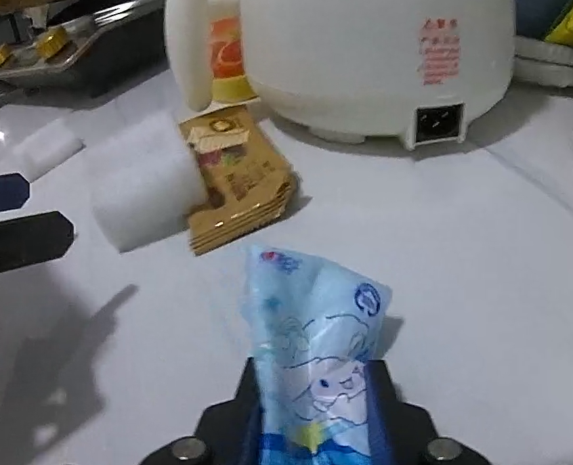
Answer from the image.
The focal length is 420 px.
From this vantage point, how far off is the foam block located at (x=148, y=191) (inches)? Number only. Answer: 7.5
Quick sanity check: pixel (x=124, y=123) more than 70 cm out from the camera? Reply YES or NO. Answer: NO
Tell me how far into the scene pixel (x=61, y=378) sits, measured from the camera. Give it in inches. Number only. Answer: 5.8
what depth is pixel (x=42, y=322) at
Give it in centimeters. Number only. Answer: 17.3
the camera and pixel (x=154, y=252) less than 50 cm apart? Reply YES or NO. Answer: YES
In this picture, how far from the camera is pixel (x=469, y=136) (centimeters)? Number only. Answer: 24.7
